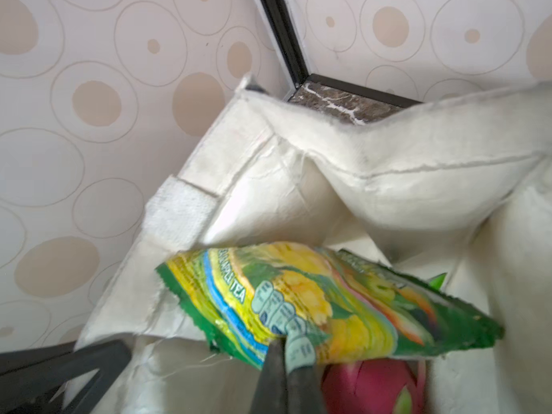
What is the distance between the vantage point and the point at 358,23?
1.356 ft

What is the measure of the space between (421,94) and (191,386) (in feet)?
1.58

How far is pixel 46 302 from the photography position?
1.490 ft

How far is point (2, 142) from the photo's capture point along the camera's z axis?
1.103ft

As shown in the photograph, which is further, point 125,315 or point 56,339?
point 56,339

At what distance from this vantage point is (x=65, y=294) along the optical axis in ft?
1.54

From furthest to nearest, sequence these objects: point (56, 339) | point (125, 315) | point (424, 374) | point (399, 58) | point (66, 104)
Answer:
1. point (56, 339)
2. point (399, 58)
3. point (66, 104)
4. point (424, 374)
5. point (125, 315)

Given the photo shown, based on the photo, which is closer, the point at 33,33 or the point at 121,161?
the point at 33,33

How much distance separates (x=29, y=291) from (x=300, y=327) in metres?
0.52

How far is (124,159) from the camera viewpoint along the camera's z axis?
43.9 centimetres

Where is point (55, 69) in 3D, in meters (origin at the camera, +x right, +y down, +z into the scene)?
(-0.270, -0.159, 0.339)

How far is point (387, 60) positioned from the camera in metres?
0.43

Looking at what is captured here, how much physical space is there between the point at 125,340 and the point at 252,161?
5.04 inches

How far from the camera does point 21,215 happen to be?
380 millimetres

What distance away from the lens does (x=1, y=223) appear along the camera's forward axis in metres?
0.37

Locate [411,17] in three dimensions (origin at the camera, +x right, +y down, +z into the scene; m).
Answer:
(0.186, -0.243, 0.352)

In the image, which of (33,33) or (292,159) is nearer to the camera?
(292,159)

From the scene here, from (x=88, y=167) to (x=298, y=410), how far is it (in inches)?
18.02

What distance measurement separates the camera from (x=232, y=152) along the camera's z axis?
14.7cm

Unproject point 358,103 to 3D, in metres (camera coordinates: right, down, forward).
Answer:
(0.148, -0.174, 0.468)

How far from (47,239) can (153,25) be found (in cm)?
33.3

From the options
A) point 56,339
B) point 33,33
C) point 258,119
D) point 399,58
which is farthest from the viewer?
point 56,339

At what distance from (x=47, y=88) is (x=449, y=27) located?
20.13 inches
